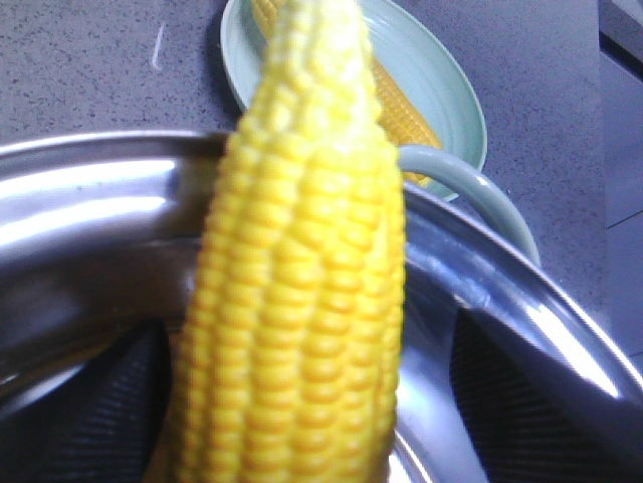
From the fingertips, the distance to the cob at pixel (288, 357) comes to 3.3 cm.
